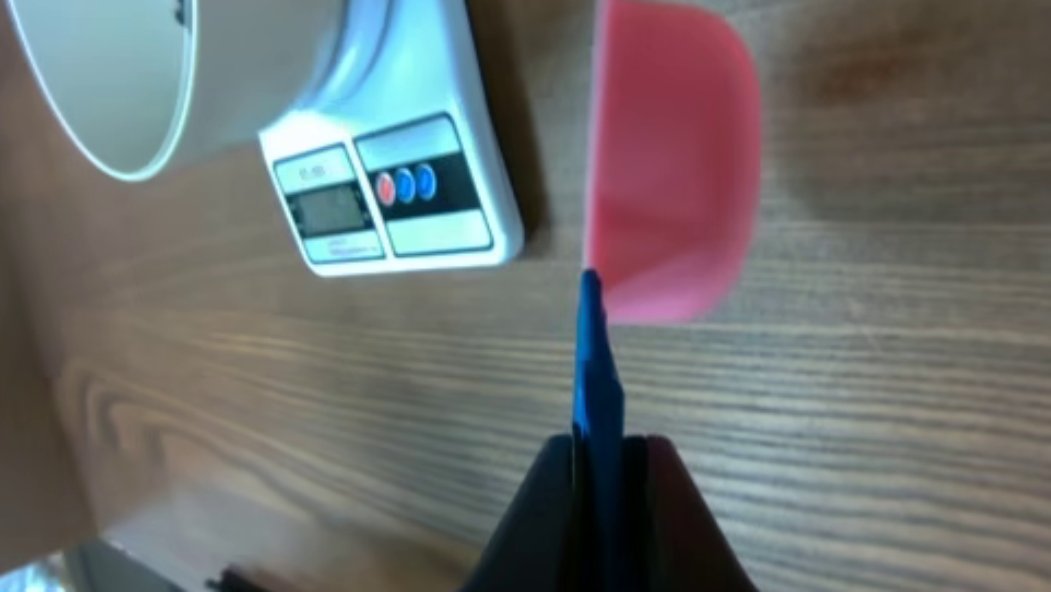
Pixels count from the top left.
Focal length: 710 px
Please compare the pink scoop and the scale and say which is nearer to the camera.
Answer:
The pink scoop.
Find the real distance, not the image one, between the scale seen at (385, 164) and the pink scoop seen at (676, 95). I need it in centimetres.
Answer:
Around 19.5 cm.
The length of the pink scoop is what (centimetres)?
Answer:
Around 6.3 cm.
